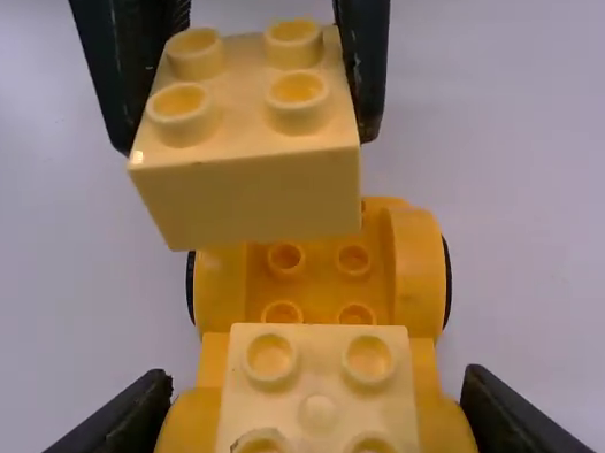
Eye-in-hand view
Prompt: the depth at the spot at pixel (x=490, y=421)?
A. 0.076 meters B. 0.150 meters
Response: A. 0.076 meters

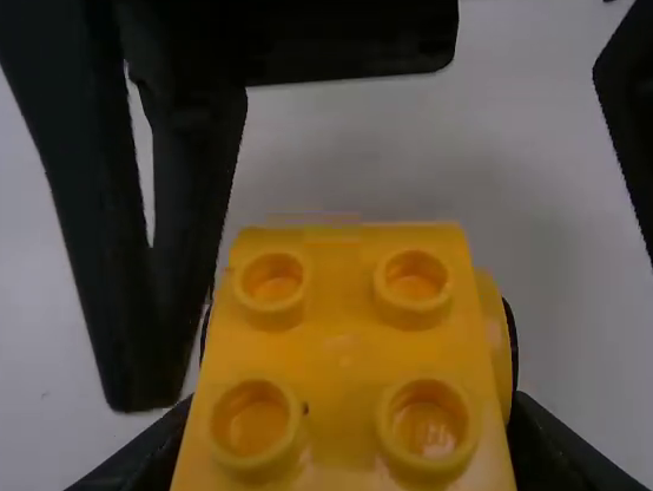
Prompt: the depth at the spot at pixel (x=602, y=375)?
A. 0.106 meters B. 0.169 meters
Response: A. 0.106 meters

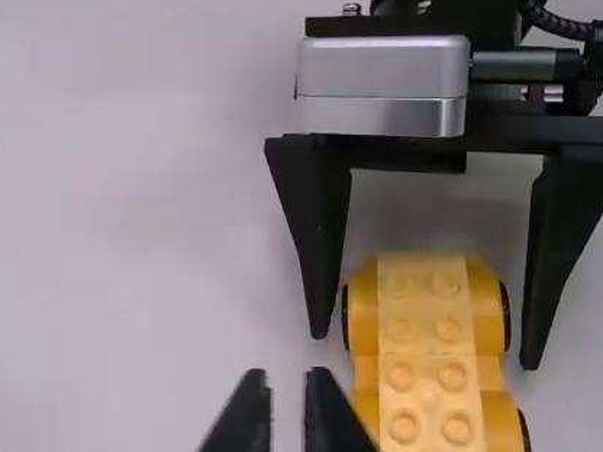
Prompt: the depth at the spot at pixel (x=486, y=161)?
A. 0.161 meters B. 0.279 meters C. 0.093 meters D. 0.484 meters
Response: B. 0.279 meters

